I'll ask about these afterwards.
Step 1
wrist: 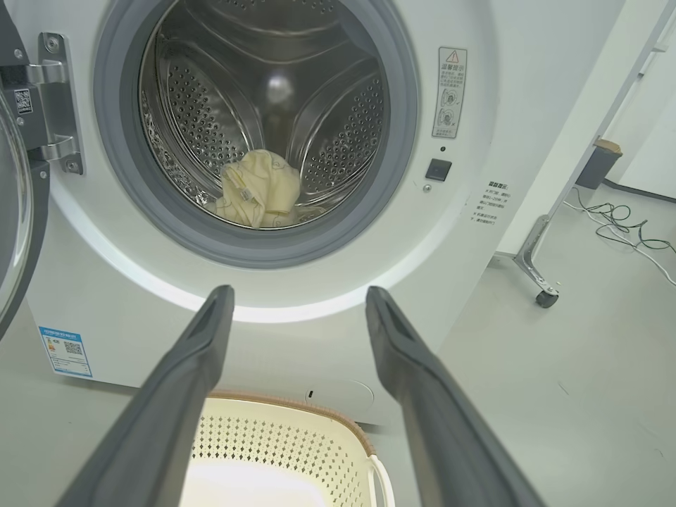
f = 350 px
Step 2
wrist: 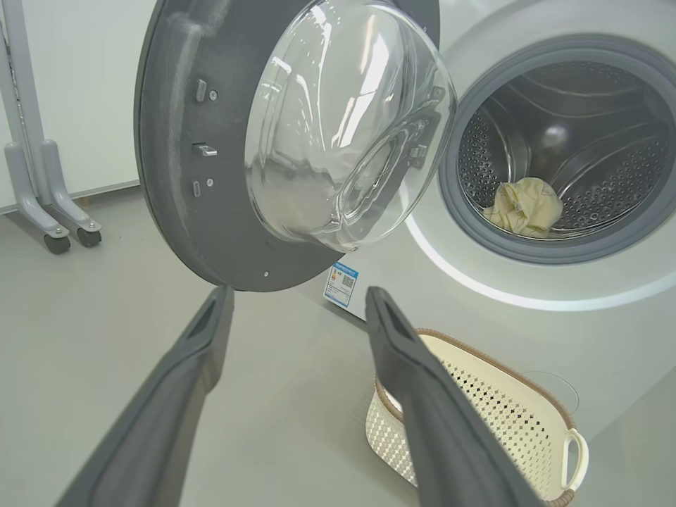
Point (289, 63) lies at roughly 29 centimetres from the camera.
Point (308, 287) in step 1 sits 44 centimetres from the camera.
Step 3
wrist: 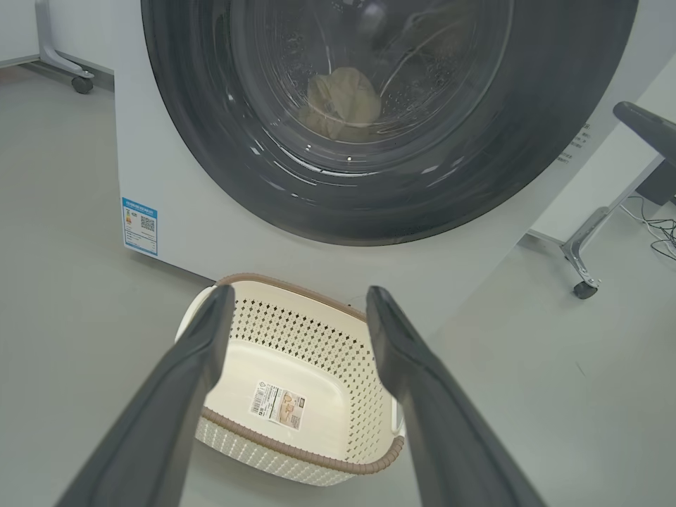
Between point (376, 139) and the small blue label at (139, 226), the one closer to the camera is point (376, 139).
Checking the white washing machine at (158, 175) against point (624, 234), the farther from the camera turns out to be point (624, 234).
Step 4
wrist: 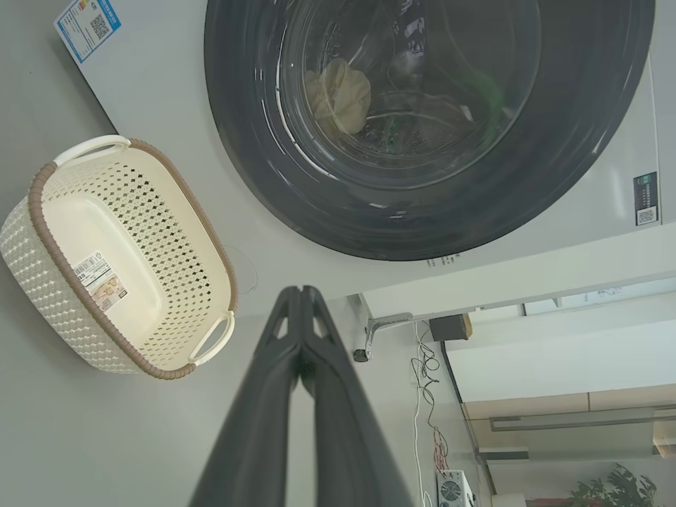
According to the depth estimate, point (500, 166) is 43 centimetres from the camera.
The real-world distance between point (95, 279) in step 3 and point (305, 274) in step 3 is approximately 36 centimetres.
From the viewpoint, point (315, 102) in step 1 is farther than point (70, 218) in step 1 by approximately 21 centimetres.
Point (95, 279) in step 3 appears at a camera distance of 54 centimetres.
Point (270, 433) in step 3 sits 46 centimetres from the camera.
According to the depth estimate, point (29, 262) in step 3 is 52 centimetres from the camera.
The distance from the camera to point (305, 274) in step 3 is 56 centimetres.
